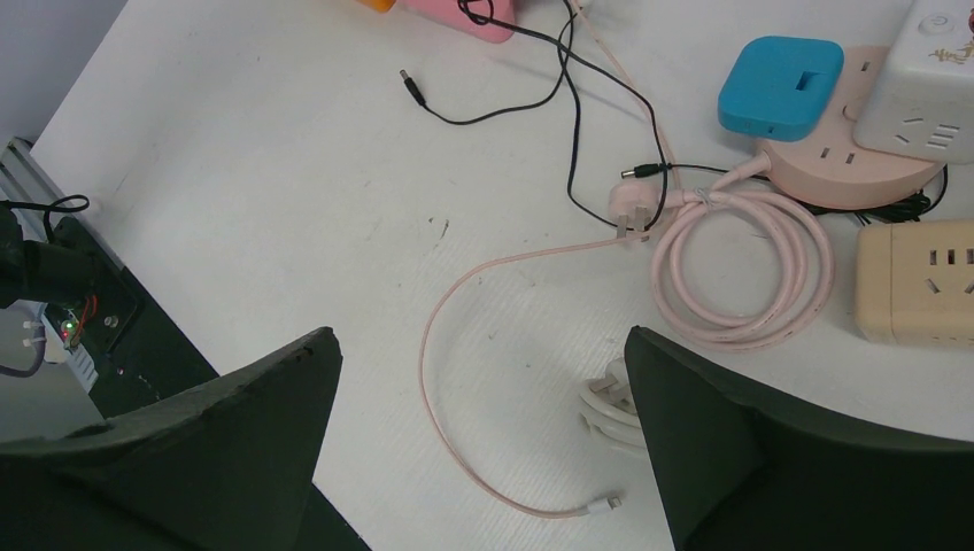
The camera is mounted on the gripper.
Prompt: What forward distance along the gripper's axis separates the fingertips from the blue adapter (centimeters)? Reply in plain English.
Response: 19.8 cm in the pointing direction.

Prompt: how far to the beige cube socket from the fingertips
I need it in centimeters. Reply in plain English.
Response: I estimate 23.1 cm.

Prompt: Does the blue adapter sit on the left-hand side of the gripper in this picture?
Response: No.

